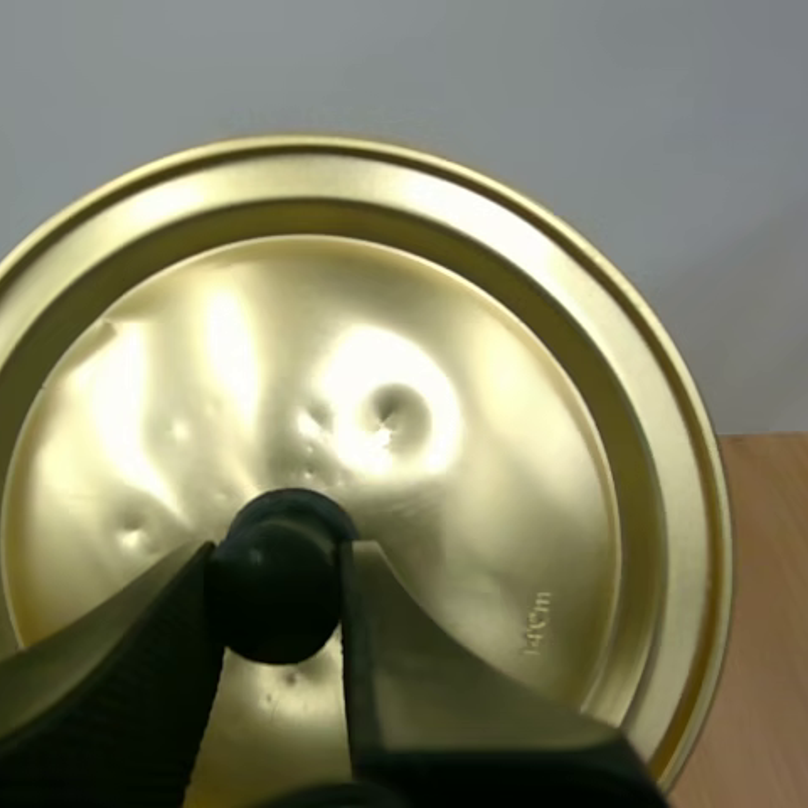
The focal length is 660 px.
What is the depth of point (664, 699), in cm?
13.6
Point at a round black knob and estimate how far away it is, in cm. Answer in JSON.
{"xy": [280, 564], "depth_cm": 11.6}
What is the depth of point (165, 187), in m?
0.15
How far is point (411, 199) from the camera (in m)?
0.14
